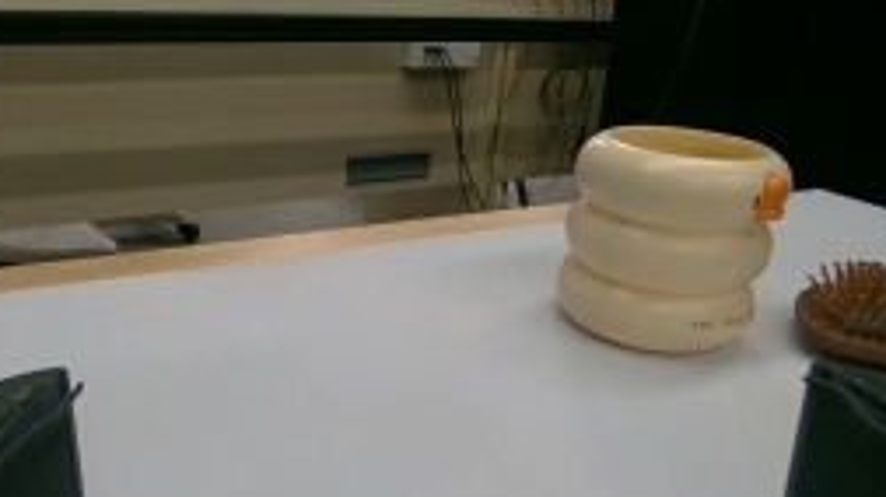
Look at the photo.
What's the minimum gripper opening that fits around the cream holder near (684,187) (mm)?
95

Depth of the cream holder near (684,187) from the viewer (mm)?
343

